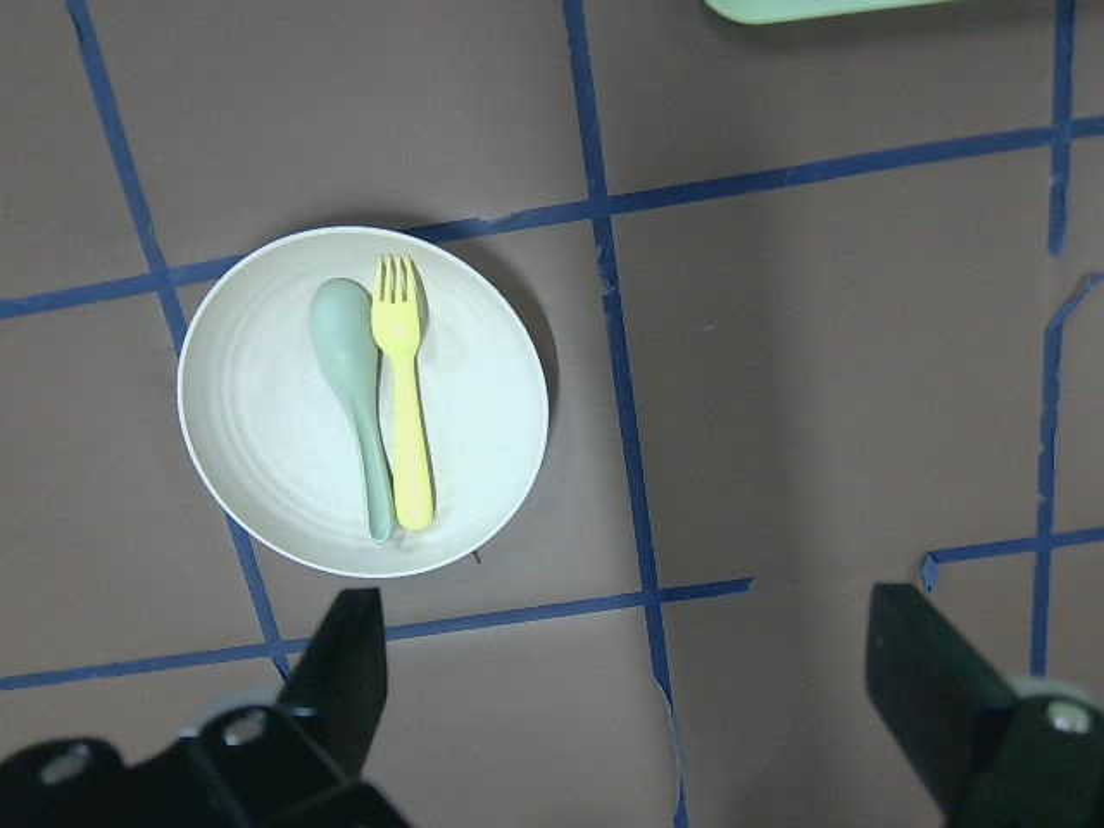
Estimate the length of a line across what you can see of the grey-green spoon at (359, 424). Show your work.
Physical span ≈ 15.0 cm
Opposite edges: (333, 280), (380, 540)
Apparent span = √((380 − 333)² + (540 − 280)²) = 264 px
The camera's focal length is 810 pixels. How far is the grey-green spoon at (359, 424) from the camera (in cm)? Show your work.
Depth = focal length × physical span ÷ apparent span = 810 × 15.0 ÷ 264 = 46.0 cm
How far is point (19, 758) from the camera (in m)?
0.093
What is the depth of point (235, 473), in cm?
45.9
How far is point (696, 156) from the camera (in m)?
0.417
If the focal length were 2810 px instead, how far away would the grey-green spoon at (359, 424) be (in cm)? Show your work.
Depth = focal length × physical span ÷ apparent span = 2810 × 15.0 ÷ 264 = 159.7 cm
